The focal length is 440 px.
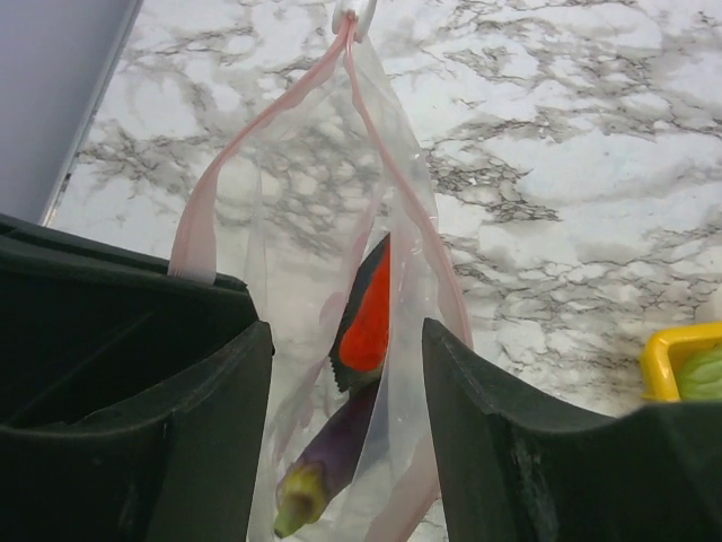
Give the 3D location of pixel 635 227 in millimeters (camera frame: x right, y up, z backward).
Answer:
(253, 43, -409)

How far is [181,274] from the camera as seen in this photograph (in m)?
0.132

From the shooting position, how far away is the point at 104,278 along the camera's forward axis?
0.107 meters

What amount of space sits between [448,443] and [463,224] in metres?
0.352

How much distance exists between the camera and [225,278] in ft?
0.484

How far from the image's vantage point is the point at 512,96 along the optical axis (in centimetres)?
45.7

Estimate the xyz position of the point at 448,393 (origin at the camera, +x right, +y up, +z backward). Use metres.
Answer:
(0.020, -0.028, -0.102)

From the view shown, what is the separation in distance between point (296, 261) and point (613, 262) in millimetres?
303

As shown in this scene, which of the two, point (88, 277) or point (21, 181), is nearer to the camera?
point (88, 277)

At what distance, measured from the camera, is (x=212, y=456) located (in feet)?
0.297

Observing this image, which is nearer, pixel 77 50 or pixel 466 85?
pixel 466 85

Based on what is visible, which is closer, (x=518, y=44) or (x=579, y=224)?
(x=579, y=224)

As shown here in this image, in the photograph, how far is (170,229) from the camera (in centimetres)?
48.6

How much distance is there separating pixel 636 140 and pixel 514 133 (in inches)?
4.53

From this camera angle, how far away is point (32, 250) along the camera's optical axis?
0.099 meters

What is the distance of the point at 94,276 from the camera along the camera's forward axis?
0.344 feet

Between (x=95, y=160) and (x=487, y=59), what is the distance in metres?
0.466

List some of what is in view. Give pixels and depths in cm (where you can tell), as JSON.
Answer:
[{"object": "bag", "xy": [305, 226], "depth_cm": 46.0}, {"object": "dark purple eggplant", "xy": [339, 446]}]
